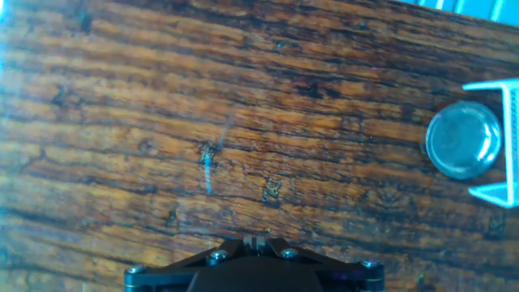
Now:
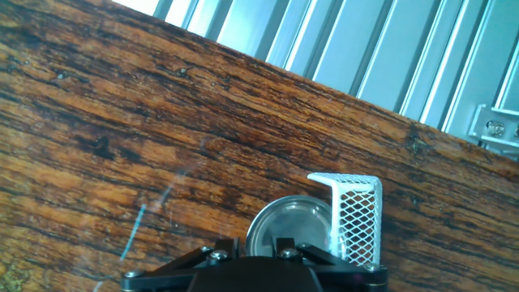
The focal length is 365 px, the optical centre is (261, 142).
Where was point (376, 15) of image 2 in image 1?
out of view
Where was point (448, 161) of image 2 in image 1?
out of view
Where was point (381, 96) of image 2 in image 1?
[513, 17]
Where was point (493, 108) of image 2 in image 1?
out of view
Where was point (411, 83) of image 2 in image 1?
out of view
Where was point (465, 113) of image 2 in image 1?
out of view
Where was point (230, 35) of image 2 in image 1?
out of view
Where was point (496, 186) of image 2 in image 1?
out of view
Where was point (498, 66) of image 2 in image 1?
out of view
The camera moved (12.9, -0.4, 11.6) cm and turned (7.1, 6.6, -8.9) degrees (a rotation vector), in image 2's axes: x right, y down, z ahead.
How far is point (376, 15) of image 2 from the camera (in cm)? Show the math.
Same point in image 1: out of view, so can't triangulate
Estimated depth ≈ 29.8 cm
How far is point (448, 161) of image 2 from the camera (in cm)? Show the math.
Same point in image 1: out of view, so can't triangulate
Estimated depth ≈ 30.4 cm
